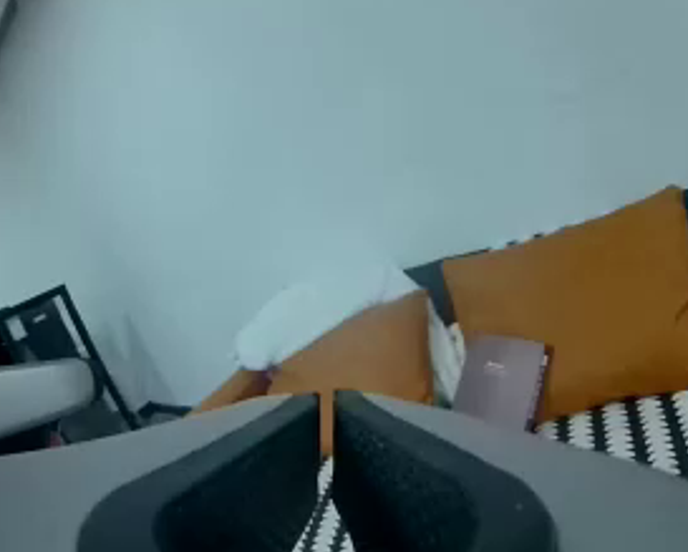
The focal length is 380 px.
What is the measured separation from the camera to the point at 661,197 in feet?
2.070

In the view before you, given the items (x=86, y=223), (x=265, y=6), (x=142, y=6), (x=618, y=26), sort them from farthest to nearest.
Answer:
1. (x=86, y=223)
2. (x=142, y=6)
3. (x=265, y=6)
4. (x=618, y=26)

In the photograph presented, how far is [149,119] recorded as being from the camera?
126.9 cm

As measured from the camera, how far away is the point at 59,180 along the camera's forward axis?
177.2cm

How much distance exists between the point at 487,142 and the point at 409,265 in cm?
40.2

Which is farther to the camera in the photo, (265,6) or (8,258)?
(8,258)

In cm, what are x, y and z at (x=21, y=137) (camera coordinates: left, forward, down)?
(204.0, 182.9, -79.6)

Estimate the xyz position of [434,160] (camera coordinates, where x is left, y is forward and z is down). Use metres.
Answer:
(-0.233, 0.917, -0.288)

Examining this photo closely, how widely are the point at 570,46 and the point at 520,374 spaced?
695mm

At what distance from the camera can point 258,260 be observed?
132.2cm

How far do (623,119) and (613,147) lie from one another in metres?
0.066

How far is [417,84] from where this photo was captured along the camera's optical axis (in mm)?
848

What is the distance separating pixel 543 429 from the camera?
693 mm

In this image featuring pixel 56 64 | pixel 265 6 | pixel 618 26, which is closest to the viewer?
pixel 618 26

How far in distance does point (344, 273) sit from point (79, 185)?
5.045ft

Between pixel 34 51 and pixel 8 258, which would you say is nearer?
pixel 34 51

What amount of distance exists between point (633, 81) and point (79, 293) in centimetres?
287.3

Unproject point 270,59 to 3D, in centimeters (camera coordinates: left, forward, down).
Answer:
(21.1, 97.2, -62.4)

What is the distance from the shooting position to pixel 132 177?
145.0cm

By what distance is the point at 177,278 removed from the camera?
1.584 meters

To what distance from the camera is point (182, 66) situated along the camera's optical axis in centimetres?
110.8

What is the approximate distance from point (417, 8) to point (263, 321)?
0.989 m
